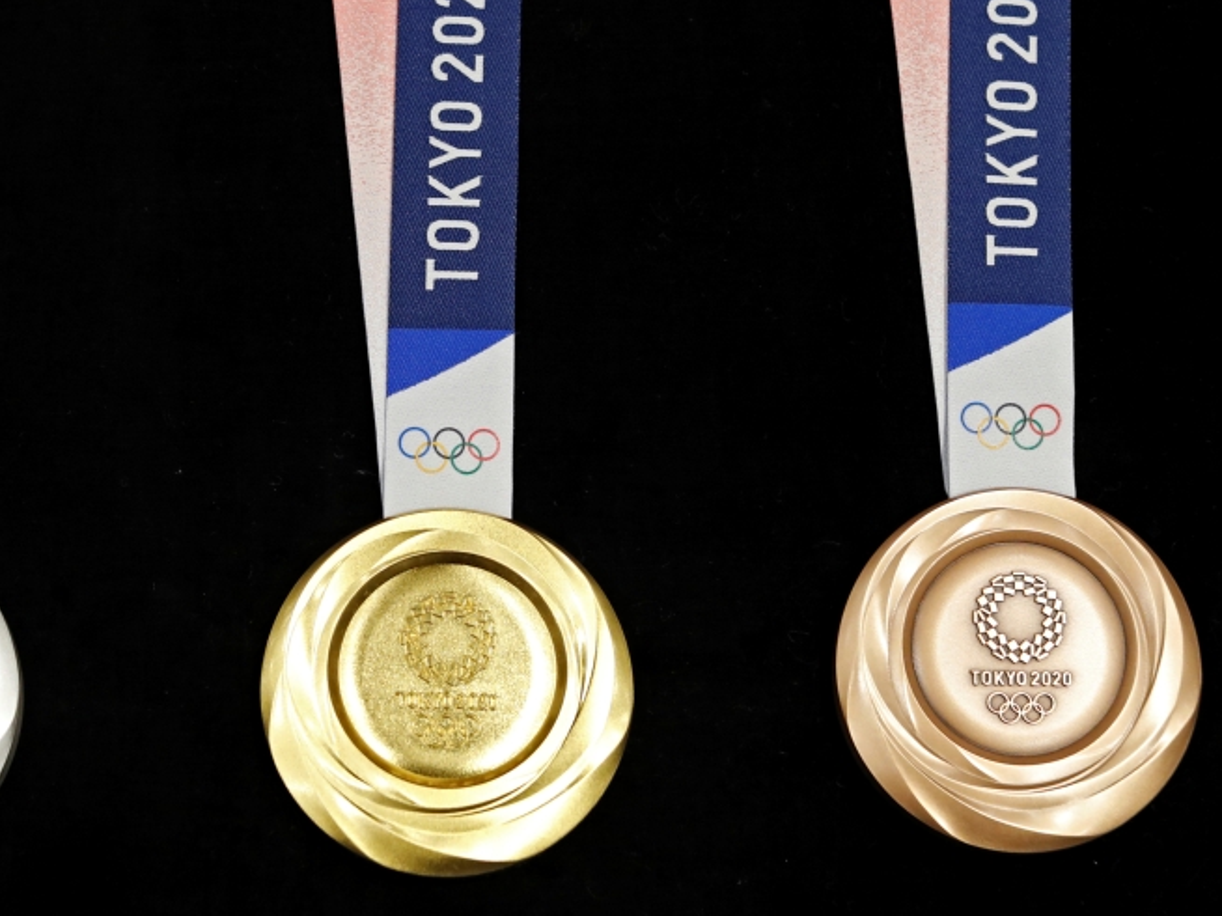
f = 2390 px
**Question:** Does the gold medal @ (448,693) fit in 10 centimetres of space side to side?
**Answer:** Yes.

